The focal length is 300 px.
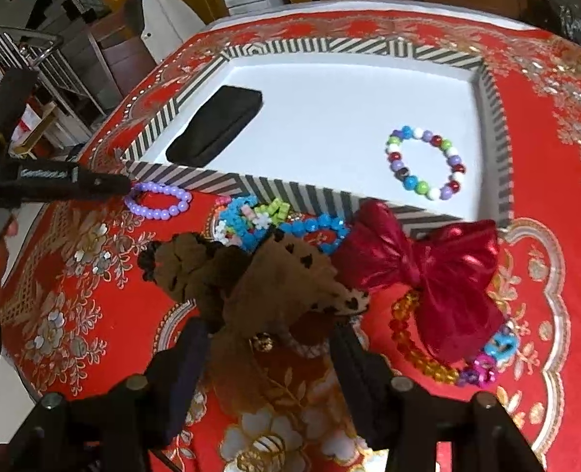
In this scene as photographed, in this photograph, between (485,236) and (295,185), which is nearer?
(485,236)

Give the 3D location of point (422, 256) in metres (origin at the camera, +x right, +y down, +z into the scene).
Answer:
(0.073, 0.010, 0.152)

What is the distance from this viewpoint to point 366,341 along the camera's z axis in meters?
0.159

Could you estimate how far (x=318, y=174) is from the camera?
23.0 centimetres

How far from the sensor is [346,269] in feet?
0.551

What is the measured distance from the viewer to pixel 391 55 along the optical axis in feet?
0.917

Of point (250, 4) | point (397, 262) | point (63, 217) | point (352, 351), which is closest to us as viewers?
point (352, 351)

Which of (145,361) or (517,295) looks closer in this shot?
(517,295)

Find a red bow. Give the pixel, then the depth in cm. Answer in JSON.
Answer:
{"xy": [435, 276], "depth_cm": 14.8}

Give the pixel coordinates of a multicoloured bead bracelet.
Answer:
[425, 163]

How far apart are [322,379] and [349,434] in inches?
1.43

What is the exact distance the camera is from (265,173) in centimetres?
24.4

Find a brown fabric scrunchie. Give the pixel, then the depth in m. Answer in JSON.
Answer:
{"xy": [274, 286], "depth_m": 0.131}

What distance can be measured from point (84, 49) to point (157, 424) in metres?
3.398

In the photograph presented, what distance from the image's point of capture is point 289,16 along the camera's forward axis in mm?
474

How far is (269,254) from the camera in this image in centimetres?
13.1

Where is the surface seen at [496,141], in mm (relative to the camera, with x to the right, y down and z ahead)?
(162, -75, 185)

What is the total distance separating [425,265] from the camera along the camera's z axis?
15.1 centimetres

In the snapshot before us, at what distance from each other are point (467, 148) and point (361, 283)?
0.515 feet

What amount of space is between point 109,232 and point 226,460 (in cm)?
23.4
